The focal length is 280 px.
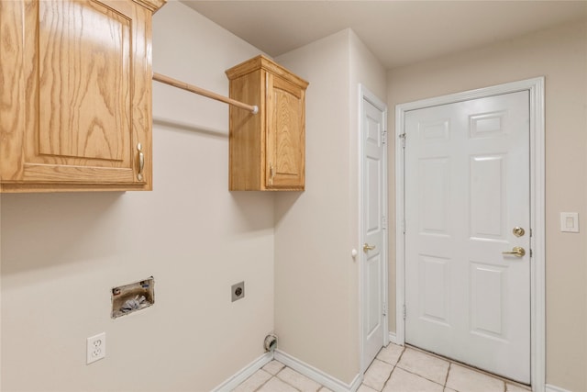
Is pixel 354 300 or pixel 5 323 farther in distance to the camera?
pixel 354 300

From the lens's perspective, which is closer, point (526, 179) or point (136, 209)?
point (136, 209)

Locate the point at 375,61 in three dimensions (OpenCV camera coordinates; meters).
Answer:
(0.66, -1.09, 2.24)

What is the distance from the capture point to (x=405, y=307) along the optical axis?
243cm

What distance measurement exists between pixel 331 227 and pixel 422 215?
92cm

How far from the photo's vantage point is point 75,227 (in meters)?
1.21

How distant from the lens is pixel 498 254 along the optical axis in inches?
79.7

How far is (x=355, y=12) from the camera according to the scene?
169 centimetres

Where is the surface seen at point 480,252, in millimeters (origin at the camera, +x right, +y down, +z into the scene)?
(1412, 423, 2090)

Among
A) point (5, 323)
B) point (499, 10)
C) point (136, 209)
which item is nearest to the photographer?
point (5, 323)

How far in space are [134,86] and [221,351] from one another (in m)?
1.64

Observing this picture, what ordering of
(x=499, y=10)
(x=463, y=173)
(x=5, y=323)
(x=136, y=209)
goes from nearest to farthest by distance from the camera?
(x=5, y=323) < (x=136, y=209) < (x=499, y=10) < (x=463, y=173)

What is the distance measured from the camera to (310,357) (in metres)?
2.03

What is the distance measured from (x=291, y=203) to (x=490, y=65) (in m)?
1.78

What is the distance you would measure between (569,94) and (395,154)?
3.69 feet

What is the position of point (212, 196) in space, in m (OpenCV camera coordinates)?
(-0.52, 0.01, 1.77)

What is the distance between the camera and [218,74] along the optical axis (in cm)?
183

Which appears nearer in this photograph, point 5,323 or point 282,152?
point 5,323

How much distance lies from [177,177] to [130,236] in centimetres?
39

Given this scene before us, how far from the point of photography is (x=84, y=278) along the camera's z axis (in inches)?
48.6

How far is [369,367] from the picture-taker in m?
2.12

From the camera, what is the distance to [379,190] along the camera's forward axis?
2.32 meters

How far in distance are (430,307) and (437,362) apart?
1.33ft
